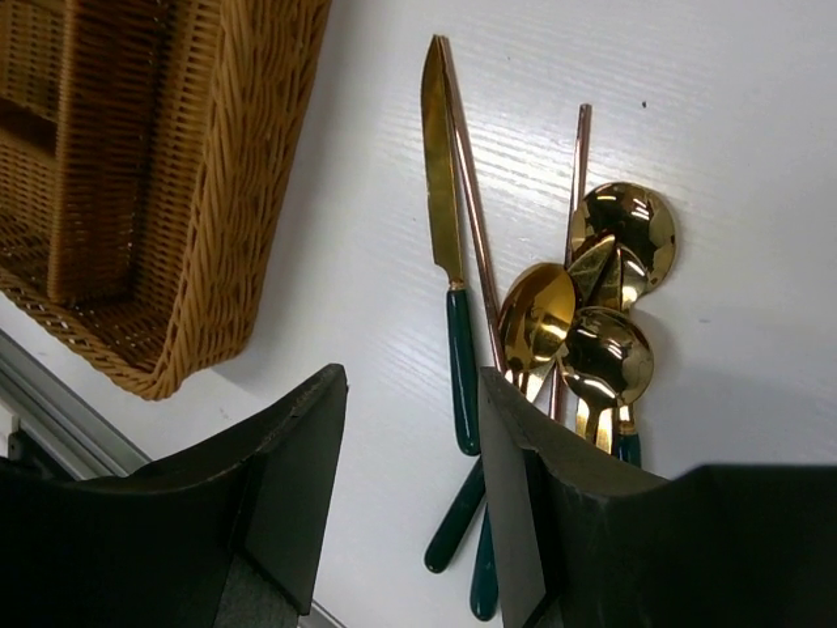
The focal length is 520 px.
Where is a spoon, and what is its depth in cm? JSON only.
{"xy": [606, 359], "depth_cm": 19.4}
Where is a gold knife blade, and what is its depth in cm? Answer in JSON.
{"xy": [442, 199], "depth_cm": 24.2}
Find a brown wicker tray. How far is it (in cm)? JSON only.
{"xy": [237, 58], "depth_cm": 21.7}
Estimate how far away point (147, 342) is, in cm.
32.3
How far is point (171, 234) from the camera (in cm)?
33.8
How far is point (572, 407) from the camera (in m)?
0.228
